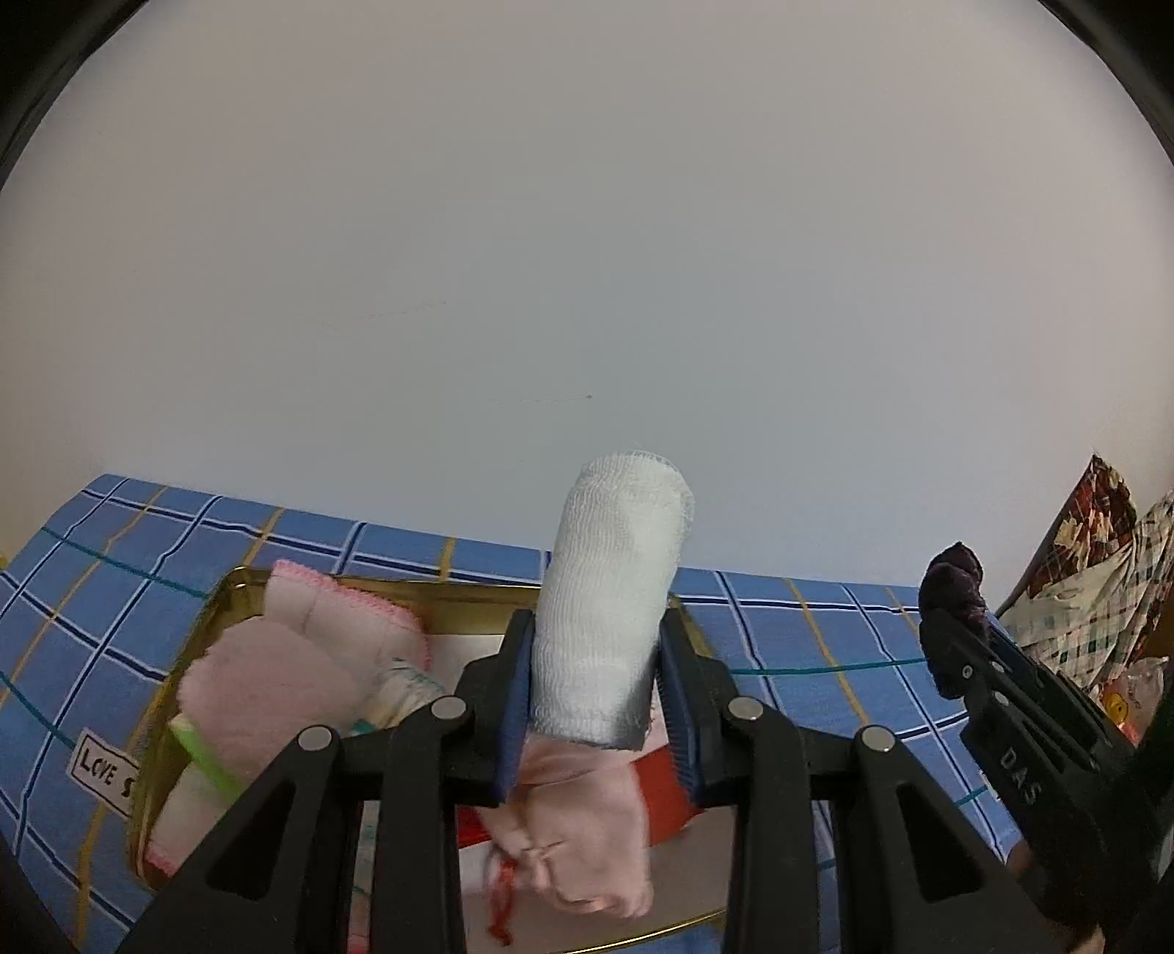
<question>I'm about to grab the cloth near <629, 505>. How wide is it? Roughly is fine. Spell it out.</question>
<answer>three centimetres</answer>
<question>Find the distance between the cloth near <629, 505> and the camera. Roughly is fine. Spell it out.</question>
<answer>twelve centimetres</answer>
